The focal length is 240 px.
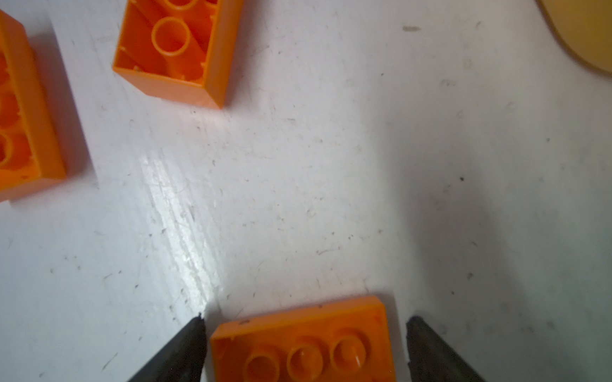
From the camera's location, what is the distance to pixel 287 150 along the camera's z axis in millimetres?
103

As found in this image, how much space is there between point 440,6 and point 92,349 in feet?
0.670

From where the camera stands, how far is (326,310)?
0.304ft

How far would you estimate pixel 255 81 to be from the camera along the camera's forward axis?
10.5cm

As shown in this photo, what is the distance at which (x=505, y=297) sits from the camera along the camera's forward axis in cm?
10.2

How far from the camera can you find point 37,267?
97 mm

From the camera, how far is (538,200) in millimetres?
105

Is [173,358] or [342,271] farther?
[342,271]

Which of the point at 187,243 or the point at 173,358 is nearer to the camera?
the point at 173,358

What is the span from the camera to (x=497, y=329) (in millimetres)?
101

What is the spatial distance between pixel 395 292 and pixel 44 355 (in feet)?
0.474

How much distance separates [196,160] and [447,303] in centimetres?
12.2

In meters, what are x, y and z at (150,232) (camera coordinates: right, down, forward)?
(-0.065, 0.016, 0.099)

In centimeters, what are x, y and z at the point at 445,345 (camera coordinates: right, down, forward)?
(4.5, 4.7, 7.6)

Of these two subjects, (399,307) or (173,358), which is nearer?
(173,358)

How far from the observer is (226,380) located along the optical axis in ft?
0.284

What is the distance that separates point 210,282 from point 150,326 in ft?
0.094

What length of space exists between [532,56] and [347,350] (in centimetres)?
14.7

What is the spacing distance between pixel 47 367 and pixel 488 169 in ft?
0.654

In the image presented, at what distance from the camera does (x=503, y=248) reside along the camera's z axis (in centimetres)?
10.3

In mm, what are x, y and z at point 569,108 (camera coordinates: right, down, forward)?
(121, -36, 108)
